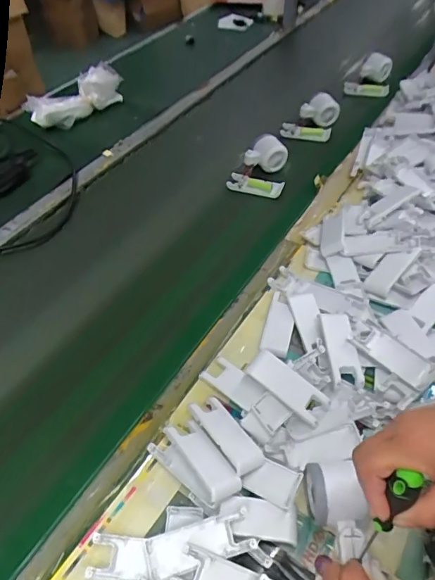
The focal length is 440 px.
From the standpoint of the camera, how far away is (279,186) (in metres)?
0.812

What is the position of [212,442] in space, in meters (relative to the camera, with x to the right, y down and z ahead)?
(-0.005, 0.169, 0.492)

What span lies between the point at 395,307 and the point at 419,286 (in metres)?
0.048

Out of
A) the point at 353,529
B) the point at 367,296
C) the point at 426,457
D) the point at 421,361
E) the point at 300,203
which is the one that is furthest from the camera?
the point at 300,203

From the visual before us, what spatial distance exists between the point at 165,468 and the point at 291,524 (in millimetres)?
147

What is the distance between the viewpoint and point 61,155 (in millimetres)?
909

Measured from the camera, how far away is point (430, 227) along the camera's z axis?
0.694 meters

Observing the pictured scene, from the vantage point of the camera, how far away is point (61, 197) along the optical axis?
0.831m

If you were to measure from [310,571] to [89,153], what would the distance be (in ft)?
2.687

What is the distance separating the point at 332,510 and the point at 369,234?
0.411 meters

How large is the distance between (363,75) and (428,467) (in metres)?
1.042

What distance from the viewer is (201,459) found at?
0.476 meters

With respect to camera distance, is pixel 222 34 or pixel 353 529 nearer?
pixel 353 529

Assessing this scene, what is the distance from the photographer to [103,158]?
0.907 metres

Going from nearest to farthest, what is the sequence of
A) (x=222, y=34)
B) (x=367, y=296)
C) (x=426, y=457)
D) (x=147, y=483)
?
(x=426, y=457), (x=147, y=483), (x=367, y=296), (x=222, y=34)

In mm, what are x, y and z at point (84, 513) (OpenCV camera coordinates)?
(-144, 241, 477)

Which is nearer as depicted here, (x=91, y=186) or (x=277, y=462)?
(x=277, y=462)

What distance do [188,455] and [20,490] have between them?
233 mm

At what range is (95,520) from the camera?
467 millimetres

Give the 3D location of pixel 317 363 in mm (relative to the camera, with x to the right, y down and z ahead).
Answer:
(127, 94, 563)

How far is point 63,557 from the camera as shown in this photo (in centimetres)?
44.8

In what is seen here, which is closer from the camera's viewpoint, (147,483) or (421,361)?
(147,483)

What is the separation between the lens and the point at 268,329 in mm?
607
